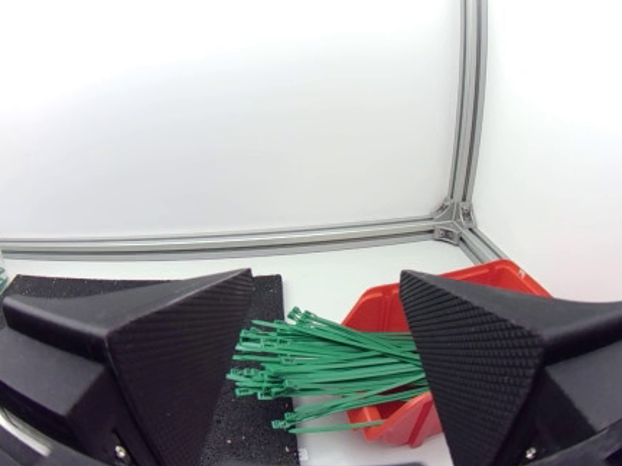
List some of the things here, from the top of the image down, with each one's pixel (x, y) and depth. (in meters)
- green zip tie: [306, 413], 0.236 m
- red plastic bin: [414, 420], 0.228 m

